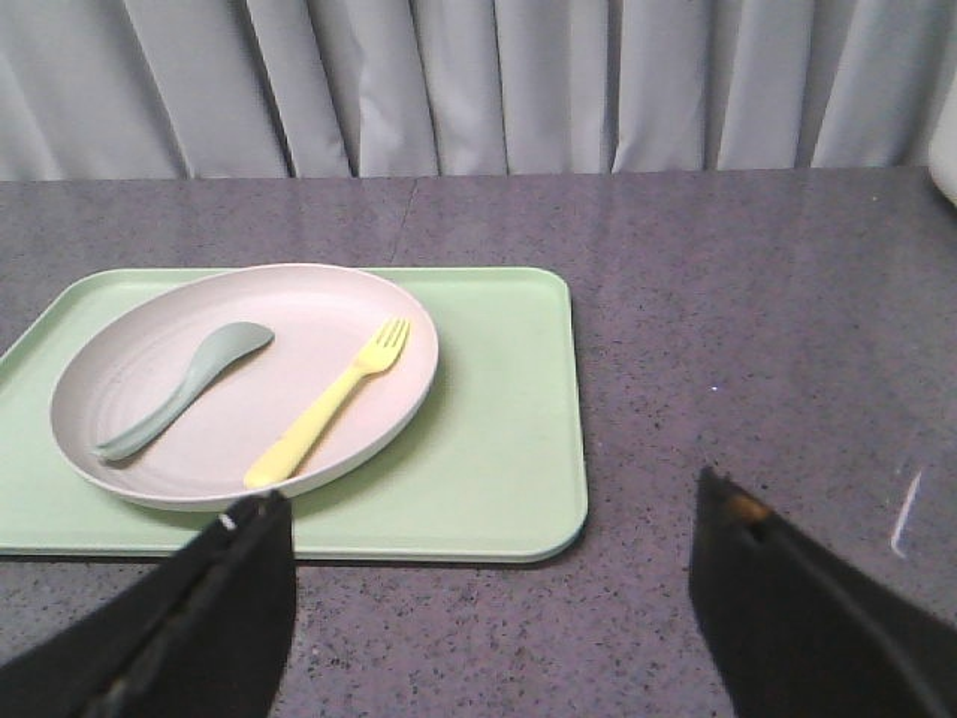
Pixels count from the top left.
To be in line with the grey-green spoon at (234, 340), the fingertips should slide 0.161 m to the left.
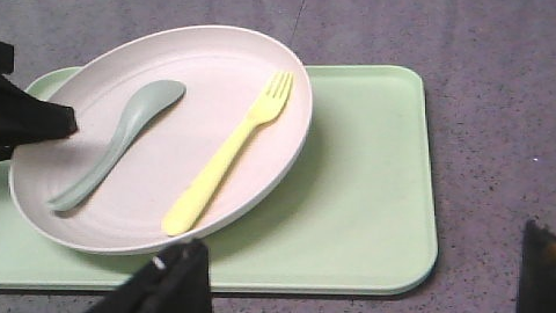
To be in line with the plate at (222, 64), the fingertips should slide 0.124 m to the left.
